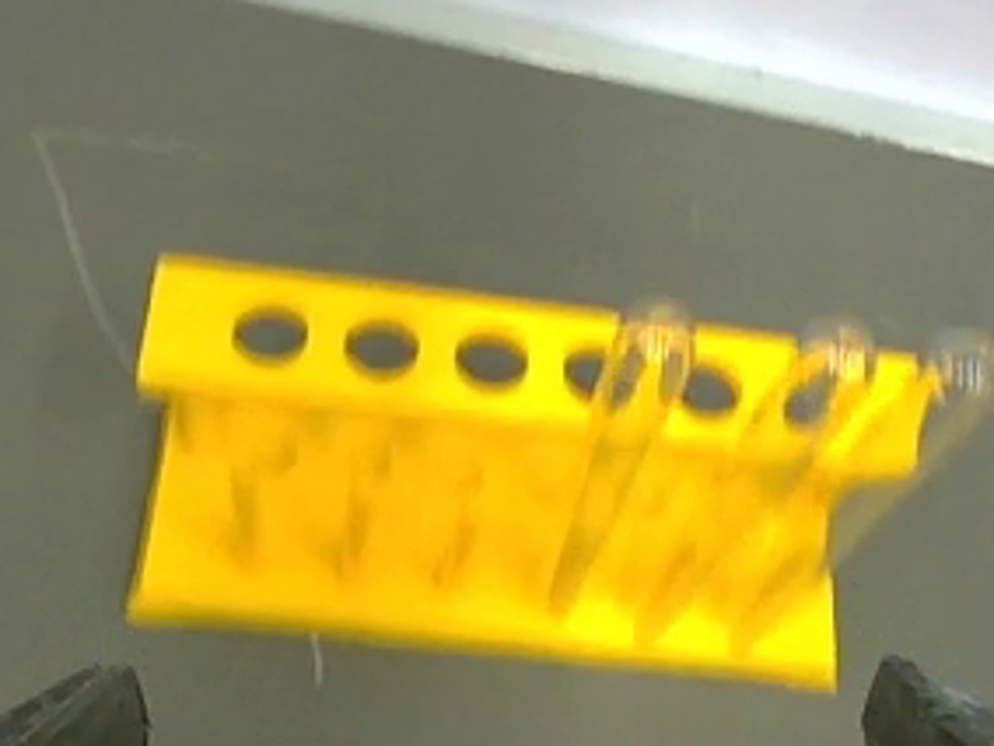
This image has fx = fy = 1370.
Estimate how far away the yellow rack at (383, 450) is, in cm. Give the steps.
Actual size: about 21.8 cm
Edges: (161, 438), (831, 523)
Size in the image = sqrt((831 - 161)^2 + (523 - 438)^2) = 675 px
Depth = focal length * actual size / size in the image = 1370 * 21.8 / 675 = 44.2 cm
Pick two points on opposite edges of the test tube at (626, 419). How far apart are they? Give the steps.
Actual size: about 10.6 cm
Edges: (553, 610), (671, 306)
Size in the image = sqrt((671 - 553)^2 + (610 - 306)^2) = 326 px
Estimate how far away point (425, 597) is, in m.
0.445
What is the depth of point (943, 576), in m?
0.492
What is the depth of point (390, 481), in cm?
44.0
